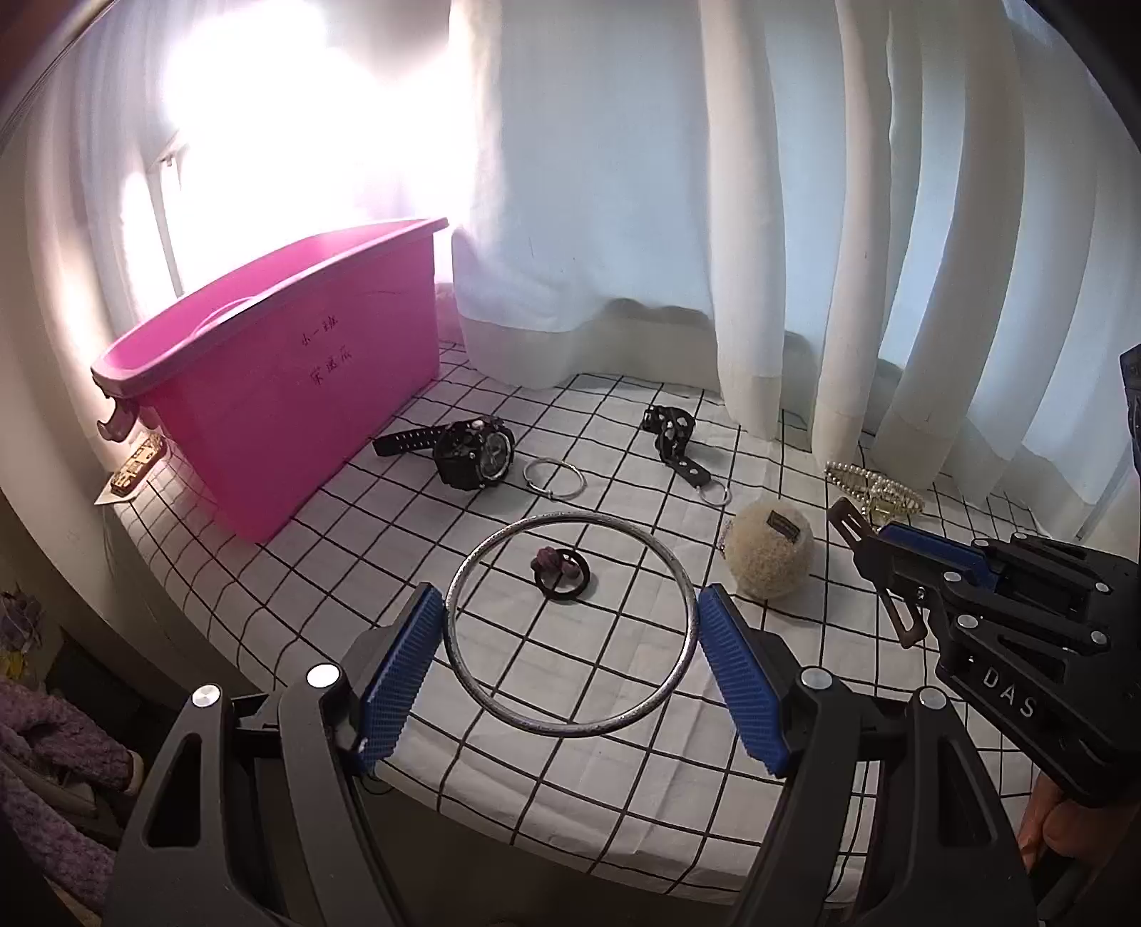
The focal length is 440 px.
Compared with the pink storage bin located at (x=300, y=400), the cream fuzzy ball located at (x=771, y=550) sits to the right in the photo.
Horizontally in the image, the purple ornament located at (x=562, y=569) is, relative to the cream fuzzy ball located at (x=771, y=550), to the left.
The photo shows the pink storage bin located at (x=300, y=400), relative to the black wristwatch located at (x=475, y=451), on the left.
Measured along the camera's axes, the move that sends the purple ornament located at (x=562, y=569) to where the black strap keychain located at (x=674, y=441) is comes to 9.6cm to the right, 9.2cm up and 8.8cm forward.
Along the camera's depth axis, the cream fuzzy ball located at (x=771, y=550) relative to the black strap keychain located at (x=674, y=441) is closer.
The vertical direction in the picture that takes the pink storage bin located at (x=300, y=400) to the cream fuzzy ball located at (x=771, y=550) is down.
